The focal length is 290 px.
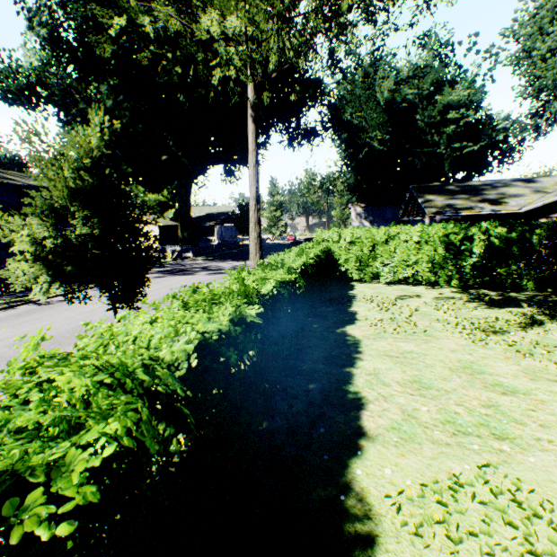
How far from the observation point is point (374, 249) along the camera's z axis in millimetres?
14890

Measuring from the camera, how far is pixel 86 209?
17.8 ft

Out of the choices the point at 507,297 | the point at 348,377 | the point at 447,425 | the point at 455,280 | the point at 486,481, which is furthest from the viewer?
the point at 455,280

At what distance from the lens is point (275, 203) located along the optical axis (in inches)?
2833

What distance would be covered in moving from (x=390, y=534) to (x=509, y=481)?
5.53ft

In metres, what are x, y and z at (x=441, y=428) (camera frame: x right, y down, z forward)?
(2.48, 2.27, 4.35)

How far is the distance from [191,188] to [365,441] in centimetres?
3687

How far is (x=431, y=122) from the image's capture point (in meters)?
38.4

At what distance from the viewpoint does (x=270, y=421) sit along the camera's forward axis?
15.3 ft

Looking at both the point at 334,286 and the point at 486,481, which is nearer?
the point at 486,481

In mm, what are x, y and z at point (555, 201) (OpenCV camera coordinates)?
(14648, -4053, 15091)

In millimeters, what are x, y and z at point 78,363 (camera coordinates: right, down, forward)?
(-1403, 597, 2029)

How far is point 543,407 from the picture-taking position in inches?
186

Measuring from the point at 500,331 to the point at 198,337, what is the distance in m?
8.95

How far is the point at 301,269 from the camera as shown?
8.00m

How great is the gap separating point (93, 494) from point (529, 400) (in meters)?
6.41

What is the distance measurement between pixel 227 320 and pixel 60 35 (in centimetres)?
3145

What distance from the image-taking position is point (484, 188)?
18585mm

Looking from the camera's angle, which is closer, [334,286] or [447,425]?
[447,425]

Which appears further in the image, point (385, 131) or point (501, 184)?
point (385, 131)

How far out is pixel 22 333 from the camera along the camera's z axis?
9548 mm

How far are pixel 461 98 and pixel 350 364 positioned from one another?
130ft

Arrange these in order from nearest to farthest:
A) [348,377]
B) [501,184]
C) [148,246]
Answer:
[348,377]
[148,246]
[501,184]
